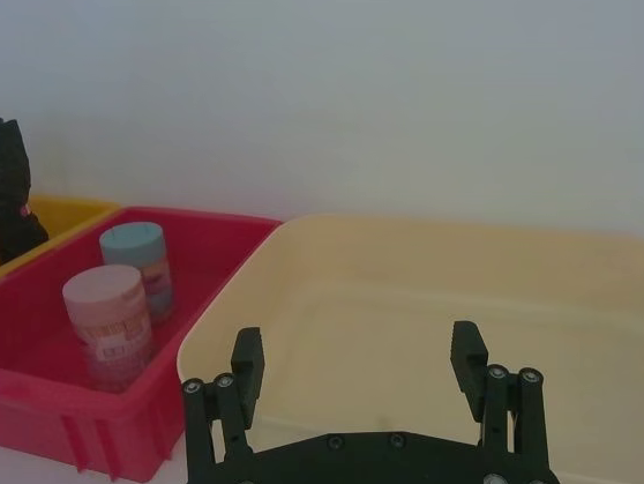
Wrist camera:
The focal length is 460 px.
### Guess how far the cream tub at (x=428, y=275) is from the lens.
It's roughly 17 in from the lens.

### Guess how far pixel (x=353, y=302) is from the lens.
It's roughly 17 in from the lens.

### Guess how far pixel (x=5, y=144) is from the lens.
It's roughly 15 in from the lens.

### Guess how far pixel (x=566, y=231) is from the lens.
It's roughly 15 in from the lens.

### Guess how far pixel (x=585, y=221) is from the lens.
It's roughly 15 in from the lens.

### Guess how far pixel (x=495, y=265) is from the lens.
It's roughly 16 in from the lens.

